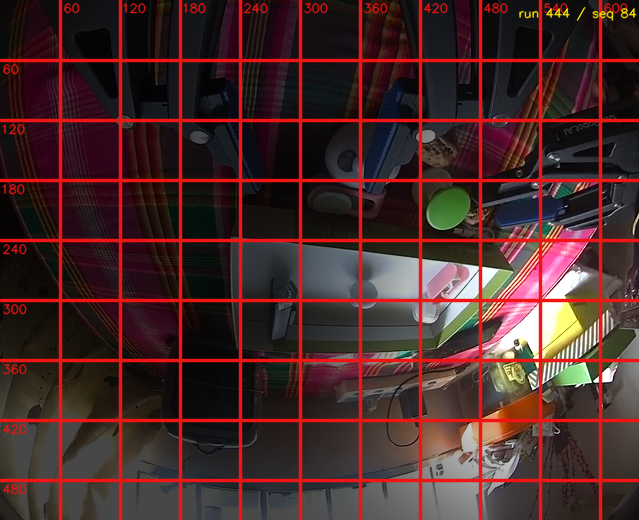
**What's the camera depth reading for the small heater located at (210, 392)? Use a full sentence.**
The range from the camera to the small heater located at (210, 392) is 24.5 centimetres.

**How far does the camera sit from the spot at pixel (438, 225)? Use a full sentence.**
The spot at pixel (438, 225) is at a depth of 16.1 centimetres.

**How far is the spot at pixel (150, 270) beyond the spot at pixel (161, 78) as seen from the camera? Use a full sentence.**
The spot at pixel (150, 270) is farther from the camera than the spot at pixel (161, 78) by 10.7 centimetres.

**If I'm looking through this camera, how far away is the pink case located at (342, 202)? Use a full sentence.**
The distance from the camera to the pink case located at (342, 202) comes out to 15.3 centimetres.

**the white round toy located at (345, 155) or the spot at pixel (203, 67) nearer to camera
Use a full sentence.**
For the white round toy located at (345, 155) versus the spot at pixel (203, 67), closer to the camera is the spot at pixel (203, 67).

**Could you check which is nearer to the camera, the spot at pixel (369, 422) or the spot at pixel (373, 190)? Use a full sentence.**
Of the two, the spot at pixel (369, 422) and the spot at pixel (373, 190), the one nearest the camera is the spot at pixel (373, 190).

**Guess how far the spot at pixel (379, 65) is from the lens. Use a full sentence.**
In camera coordinates, the spot at pixel (379, 65) has a depth of 11.4 centimetres.

